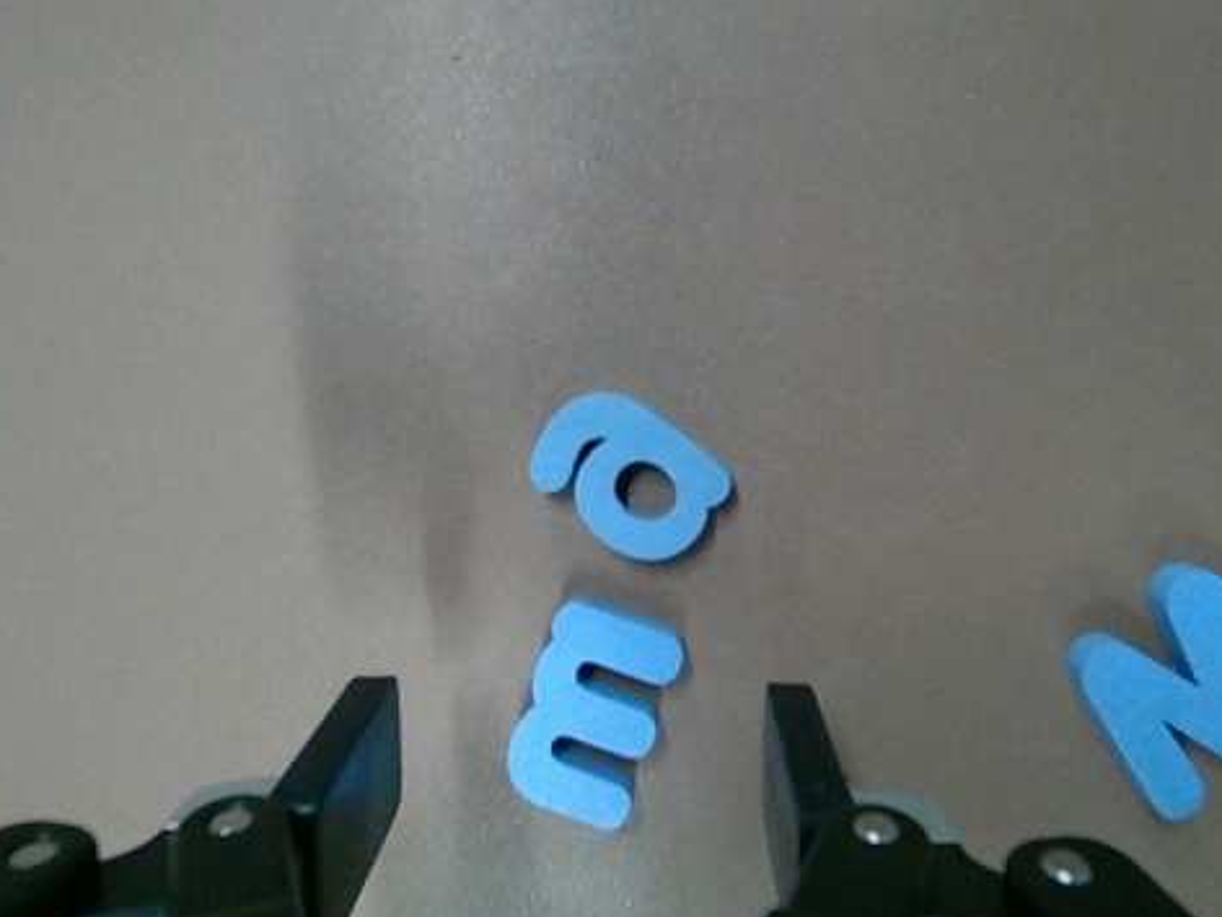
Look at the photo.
**What's the grasp width for the blue letter @ (609, 433), in inches?**
Roughly 0.9in

**How long is the blue letter @ (609, 433), in inches?**
Roughly 1.3in

**Guess how far the blue letter @ (609, 433) is from the lens. [inches]**
Roughly 7.0in

